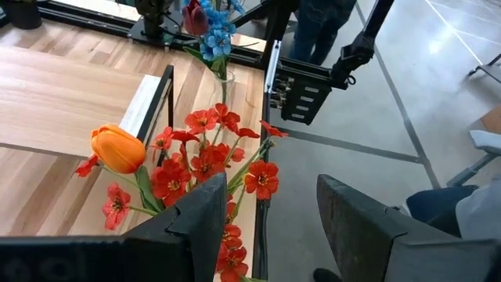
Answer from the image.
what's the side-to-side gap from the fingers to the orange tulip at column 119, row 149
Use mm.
left 114 millimetres
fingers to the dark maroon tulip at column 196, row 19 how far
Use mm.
343 millimetres
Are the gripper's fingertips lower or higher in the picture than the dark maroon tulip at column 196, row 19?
lower
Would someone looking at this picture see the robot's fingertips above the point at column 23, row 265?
yes
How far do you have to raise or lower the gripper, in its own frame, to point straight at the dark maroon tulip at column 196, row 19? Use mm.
up 99 millimetres
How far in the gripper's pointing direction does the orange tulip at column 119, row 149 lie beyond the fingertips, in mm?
87 millimetres
